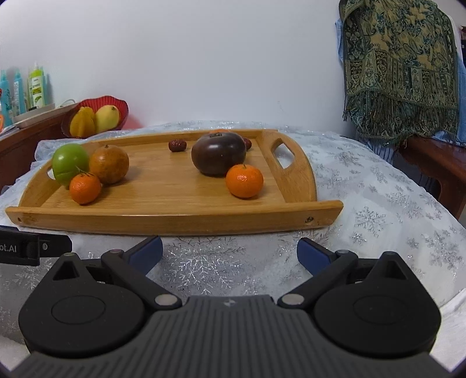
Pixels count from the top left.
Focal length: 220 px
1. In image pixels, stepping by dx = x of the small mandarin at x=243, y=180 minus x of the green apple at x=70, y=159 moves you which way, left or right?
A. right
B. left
A. right
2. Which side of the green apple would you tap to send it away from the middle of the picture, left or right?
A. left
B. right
B. right
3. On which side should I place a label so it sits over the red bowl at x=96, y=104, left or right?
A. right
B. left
B. left
